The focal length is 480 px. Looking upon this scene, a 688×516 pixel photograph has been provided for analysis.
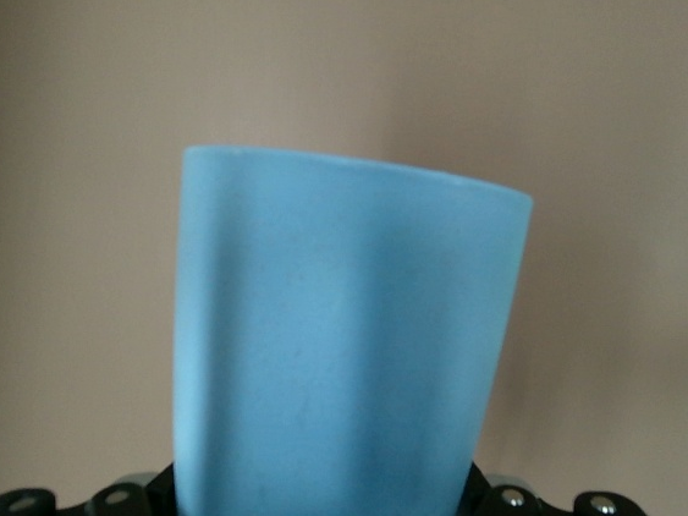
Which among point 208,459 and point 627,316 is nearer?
point 208,459

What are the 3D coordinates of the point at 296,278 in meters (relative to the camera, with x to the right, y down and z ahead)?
(-0.010, 0.004, 0.101)

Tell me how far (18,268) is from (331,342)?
1.877ft

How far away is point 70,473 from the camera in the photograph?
0.57 meters

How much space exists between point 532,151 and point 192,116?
370 millimetres

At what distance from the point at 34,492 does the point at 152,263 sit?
0.45 metres

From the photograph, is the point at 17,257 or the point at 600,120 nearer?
the point at 600,120

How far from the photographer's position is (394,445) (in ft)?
0.36

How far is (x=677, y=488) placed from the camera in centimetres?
53.1

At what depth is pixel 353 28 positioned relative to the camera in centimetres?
49.9

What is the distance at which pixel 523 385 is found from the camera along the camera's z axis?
529 millimetres

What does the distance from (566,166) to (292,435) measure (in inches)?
19.29

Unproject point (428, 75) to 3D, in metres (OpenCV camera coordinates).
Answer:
(0.090, -0.194, 0.500)

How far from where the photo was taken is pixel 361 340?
104mm

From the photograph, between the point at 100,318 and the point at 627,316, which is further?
the point at 100,318

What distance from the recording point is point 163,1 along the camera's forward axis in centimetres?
50.9

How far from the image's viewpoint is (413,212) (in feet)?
0.33

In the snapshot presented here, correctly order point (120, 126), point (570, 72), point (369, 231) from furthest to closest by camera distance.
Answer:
1. point (120, 126)
2. point (570, 72)
3. point (369, 231)

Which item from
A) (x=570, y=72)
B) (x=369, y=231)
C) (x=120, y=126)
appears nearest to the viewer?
(x=369, y=231)

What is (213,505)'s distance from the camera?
4.45 inches

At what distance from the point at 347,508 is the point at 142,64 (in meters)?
0.53

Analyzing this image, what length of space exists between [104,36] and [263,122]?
0.640ft

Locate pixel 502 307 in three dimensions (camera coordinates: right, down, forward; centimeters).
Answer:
(4.1, 1.3, 12.0)
